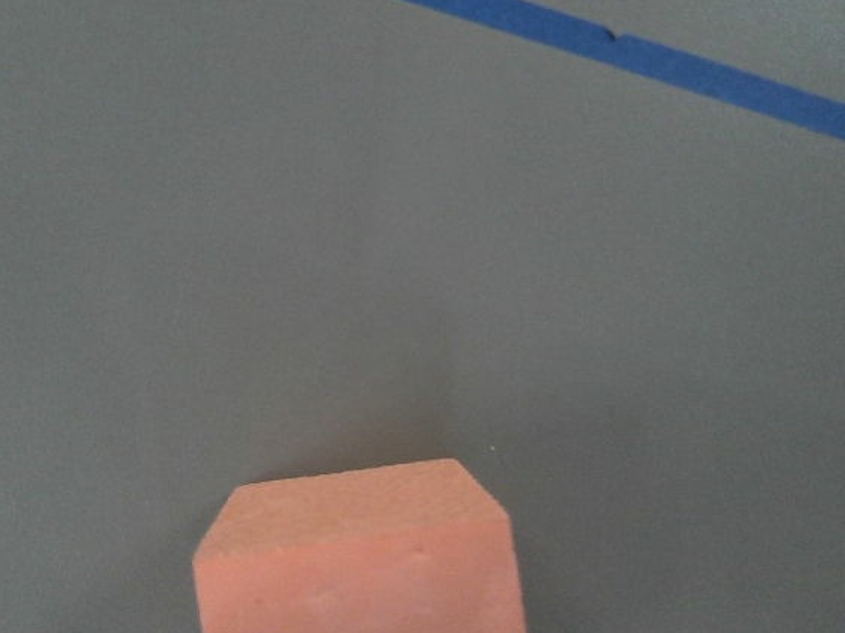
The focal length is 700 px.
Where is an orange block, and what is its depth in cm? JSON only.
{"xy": [366, 583], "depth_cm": 12.7}
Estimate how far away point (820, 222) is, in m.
0.202
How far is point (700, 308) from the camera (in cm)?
20.0
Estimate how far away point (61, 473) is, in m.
0.189
